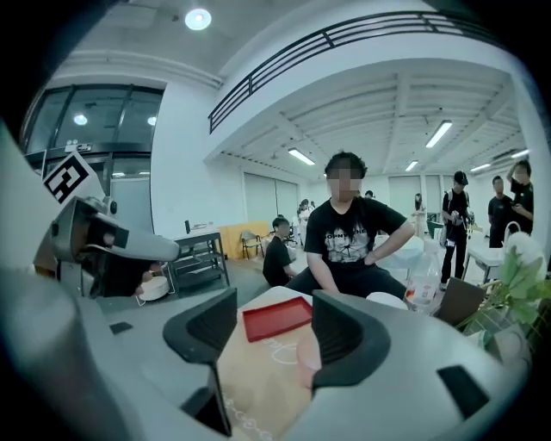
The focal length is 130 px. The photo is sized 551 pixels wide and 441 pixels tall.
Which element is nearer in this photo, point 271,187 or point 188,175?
point 188,175

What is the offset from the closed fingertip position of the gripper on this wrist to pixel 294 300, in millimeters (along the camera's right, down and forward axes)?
(67, 187, 263)

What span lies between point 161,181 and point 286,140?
2.837 meters

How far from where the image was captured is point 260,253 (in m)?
3.618

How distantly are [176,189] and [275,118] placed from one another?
7.727ft

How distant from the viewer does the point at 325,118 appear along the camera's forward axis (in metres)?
1.890

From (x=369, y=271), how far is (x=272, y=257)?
953 millimetres

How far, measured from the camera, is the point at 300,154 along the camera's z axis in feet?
8.977

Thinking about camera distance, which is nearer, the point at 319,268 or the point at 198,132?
the point at 319,268

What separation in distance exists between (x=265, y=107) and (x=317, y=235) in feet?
5.874

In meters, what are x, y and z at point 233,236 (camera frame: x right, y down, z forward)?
(-1.111, 0.338, 3.325)

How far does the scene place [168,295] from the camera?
1277 mm

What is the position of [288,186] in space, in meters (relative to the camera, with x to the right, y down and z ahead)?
(0.560, -1.591, 5.395)

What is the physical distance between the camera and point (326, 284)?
595mm

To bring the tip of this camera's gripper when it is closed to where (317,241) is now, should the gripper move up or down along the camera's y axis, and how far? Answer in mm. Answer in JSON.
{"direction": "down", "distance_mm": 50}

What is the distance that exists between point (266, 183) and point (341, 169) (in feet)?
13.345

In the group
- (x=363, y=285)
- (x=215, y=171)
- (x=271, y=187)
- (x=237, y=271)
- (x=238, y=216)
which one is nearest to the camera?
(x=363, y=285)

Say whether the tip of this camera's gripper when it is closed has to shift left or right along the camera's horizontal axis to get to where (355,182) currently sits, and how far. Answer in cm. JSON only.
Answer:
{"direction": "right", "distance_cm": 40.4}

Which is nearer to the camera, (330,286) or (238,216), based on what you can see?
(330,286)

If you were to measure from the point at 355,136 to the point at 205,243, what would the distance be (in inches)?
155.73

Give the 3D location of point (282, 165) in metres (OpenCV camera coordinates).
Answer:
(0.252, -2.066, 4.384)

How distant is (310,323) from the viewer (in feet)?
0.926

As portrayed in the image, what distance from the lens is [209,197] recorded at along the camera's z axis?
2868 mm

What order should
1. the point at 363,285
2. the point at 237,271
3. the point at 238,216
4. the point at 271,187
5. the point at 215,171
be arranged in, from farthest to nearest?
1. the point at 271,187
2. the point at 238,216
3. the point at 215,171
4. the point at 237,271
5. the point at 363,285

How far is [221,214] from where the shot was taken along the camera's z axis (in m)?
3.131

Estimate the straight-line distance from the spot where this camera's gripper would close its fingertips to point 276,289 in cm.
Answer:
40.4

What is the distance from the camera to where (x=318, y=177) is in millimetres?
5024
